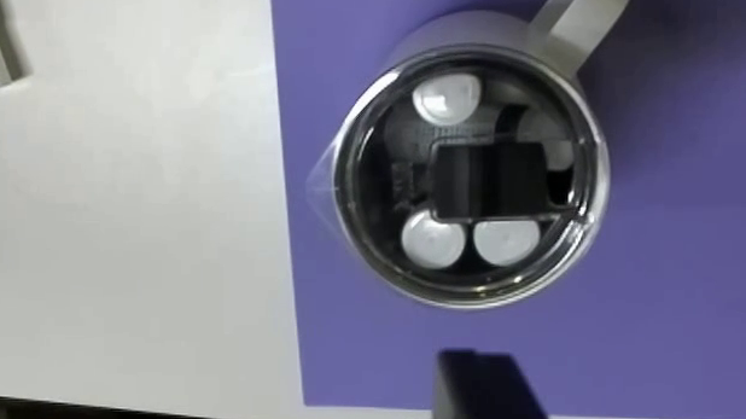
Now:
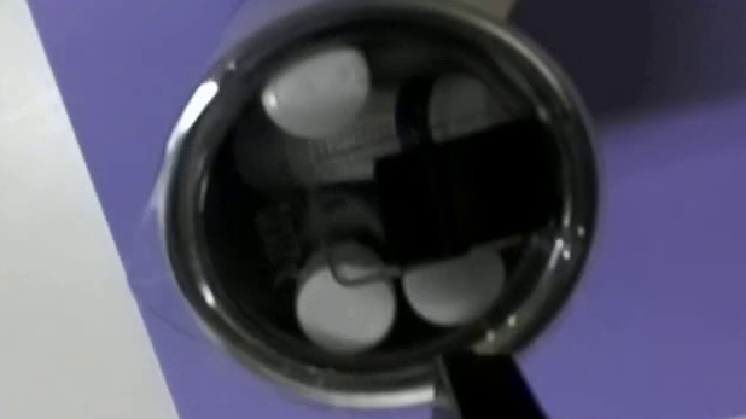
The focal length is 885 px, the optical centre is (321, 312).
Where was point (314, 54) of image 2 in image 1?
[449, 74]
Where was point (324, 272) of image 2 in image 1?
[427, 211]
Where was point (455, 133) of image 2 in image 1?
[530, 140]
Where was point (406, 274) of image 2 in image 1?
[476, 224]
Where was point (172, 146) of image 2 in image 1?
[352, 113]
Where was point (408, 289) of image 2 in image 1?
[475, 234]
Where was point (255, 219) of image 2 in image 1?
[390, 168]
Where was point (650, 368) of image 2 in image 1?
[654, 361]
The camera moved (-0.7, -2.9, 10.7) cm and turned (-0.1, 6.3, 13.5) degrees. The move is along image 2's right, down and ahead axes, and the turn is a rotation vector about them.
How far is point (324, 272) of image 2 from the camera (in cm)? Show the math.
Same point in image 1: (427, 211)
Lens distortion: small
Without the rotation = (427, 211) rotated by (0.1, -6.3, -13.5) degrees = (304, 200)
Parallax in y = 200 - 272 = -72 px
Pixels from centre = 200 - 312 = -112 px
Depth = (focal length * move down - pixels from centre * move ahead) / parallax = (885 * (-2.9) - (-112) * 10.7) / (-72) = (-2566.5 - (-1198.4)) / (-72) = -1368.1 / (-72) = 19.0 cm
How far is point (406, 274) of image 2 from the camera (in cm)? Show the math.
Same point in image 1: (476, 224)
Lens distortion: small
Without the rotation = (476, 224) rotated by (0.1, -6.3, -13.5) degrees = (354, 201)
Parallax in y = 201 - 274 = -73 px
Pixels from centre = 201 - 312 = -111 px
Depth = (focal length * move down - pixels from centre * move ahead) / parallax = (885 * (-2.9) - (-111) * 10.7) / (-73) = (-2566.5 - (-1187.7)) / (-73) = -1378.8 / (-73) = 18.9 cm
